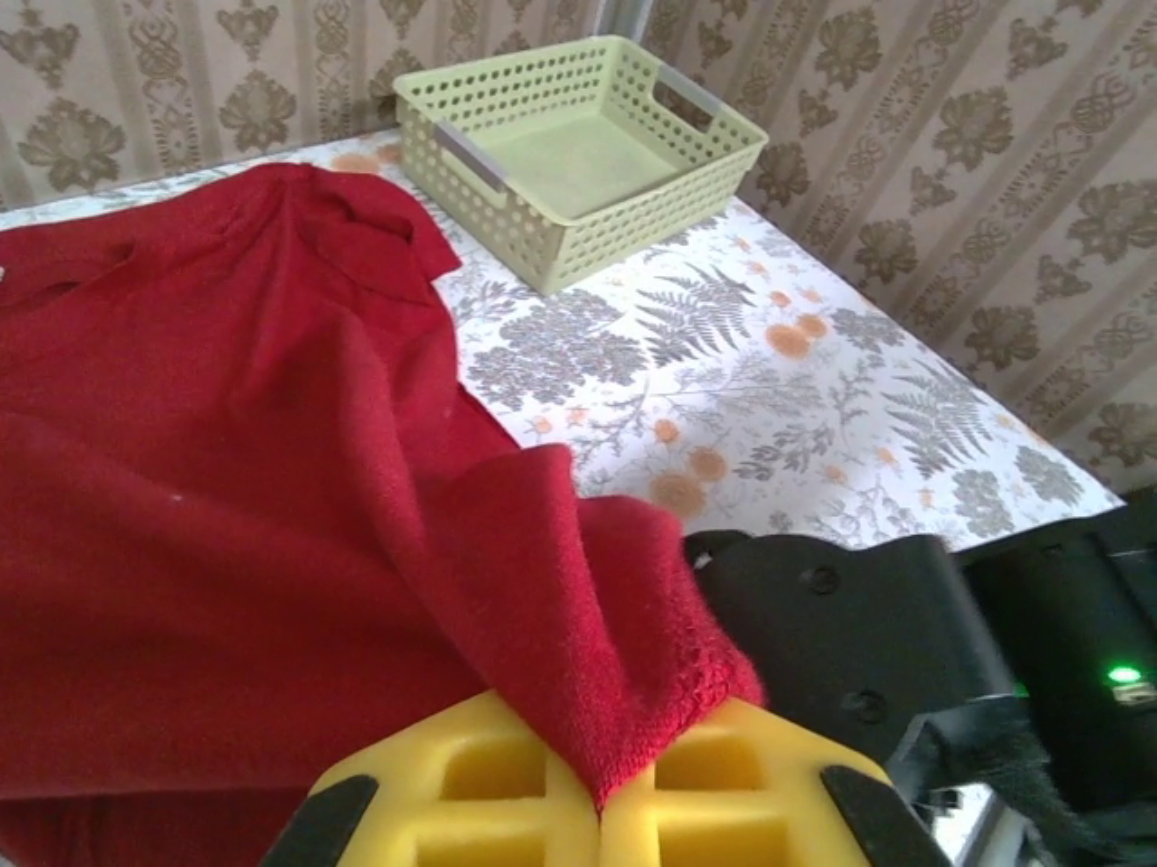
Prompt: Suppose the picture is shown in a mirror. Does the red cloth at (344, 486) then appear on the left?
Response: no

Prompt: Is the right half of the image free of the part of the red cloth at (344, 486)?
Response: yes

